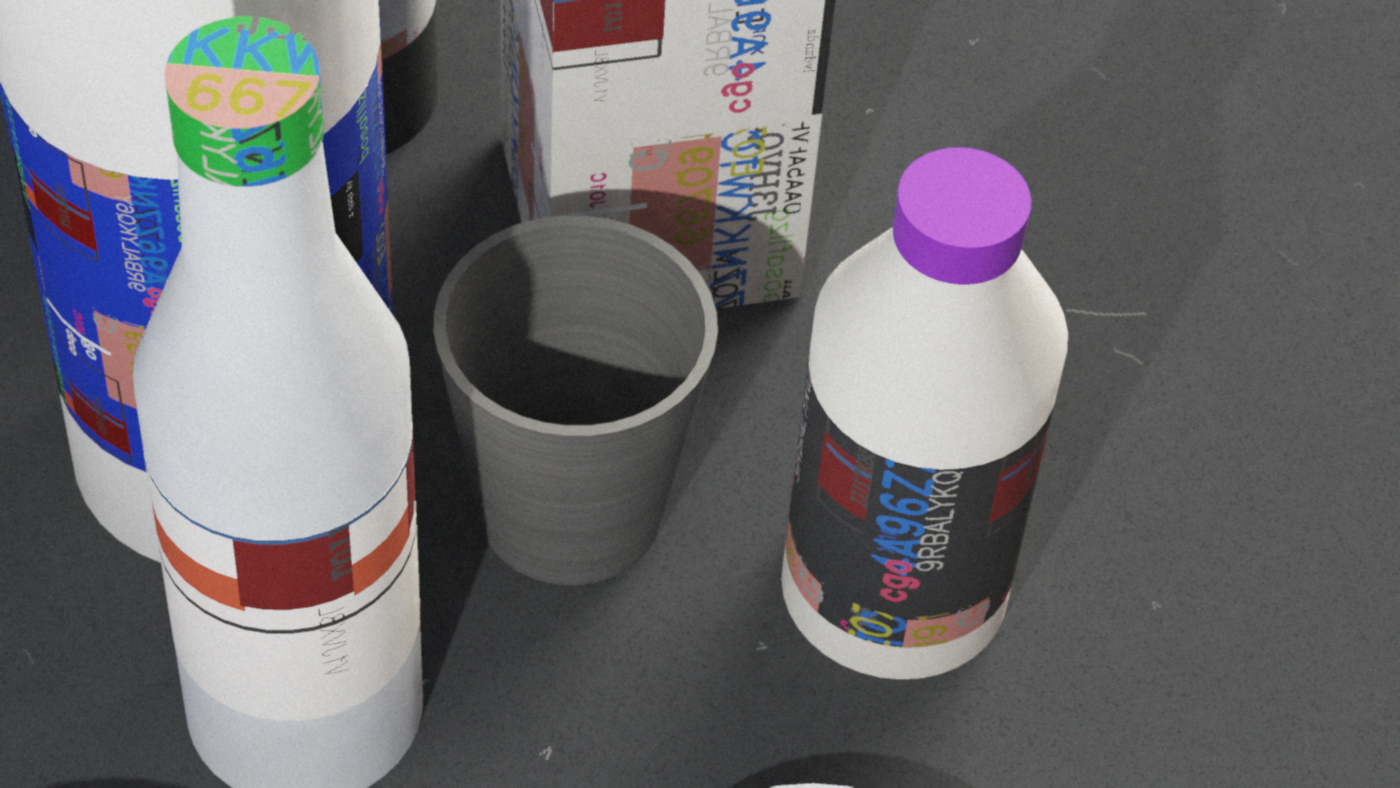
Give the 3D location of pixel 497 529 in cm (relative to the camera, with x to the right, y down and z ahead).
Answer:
(-5.3, 3.5, 78.4)

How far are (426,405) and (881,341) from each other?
179 mm

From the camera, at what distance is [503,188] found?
87.9 centimetres

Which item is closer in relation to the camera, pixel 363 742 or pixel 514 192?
pixel 363 742

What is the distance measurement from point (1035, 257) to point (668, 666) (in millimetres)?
178

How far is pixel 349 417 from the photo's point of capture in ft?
2.104

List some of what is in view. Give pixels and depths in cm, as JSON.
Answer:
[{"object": "bottle", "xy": [277, 437], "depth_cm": 63.6}]

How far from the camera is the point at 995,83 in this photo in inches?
36.02

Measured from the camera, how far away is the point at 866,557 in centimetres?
74.3

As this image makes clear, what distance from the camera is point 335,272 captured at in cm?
62.7

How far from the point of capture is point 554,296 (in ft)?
2.568

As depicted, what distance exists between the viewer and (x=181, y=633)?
0.712 meters

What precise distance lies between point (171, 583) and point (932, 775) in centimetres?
20.1

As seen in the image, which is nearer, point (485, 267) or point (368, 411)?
point (368, 411)

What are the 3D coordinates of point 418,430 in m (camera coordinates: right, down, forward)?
(-0.077, 0.010, 0.823)

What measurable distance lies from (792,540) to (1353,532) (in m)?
0.160

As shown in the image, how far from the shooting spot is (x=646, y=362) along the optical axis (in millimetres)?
790
